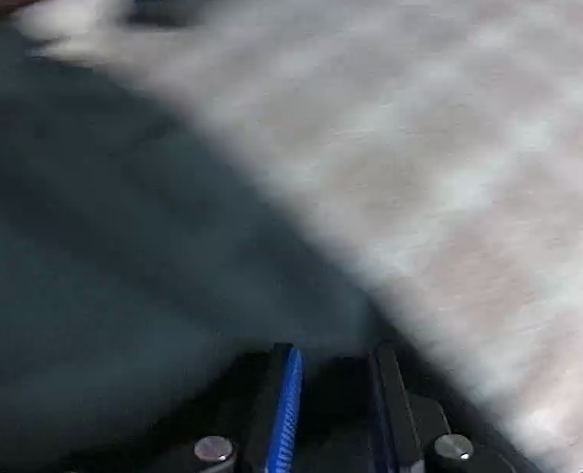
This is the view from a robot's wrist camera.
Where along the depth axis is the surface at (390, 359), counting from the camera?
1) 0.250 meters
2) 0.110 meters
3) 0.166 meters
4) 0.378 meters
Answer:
2
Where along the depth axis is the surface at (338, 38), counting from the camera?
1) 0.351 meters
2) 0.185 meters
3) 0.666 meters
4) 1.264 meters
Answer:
2
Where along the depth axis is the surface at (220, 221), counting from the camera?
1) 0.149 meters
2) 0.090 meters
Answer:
1
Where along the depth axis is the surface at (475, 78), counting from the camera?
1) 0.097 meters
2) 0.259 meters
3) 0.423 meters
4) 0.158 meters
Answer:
4
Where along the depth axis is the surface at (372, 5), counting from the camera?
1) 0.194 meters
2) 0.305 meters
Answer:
1
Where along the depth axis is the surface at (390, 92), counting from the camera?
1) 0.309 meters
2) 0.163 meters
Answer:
2
